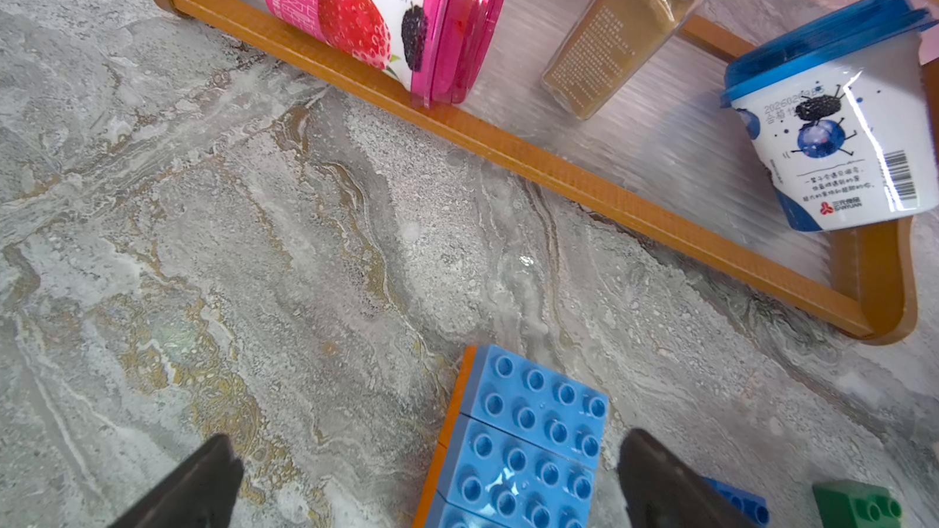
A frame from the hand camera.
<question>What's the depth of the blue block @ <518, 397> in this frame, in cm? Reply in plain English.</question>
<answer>From the lens, the blue block @ <518, 397> is about 18 centimeters away.</answer>
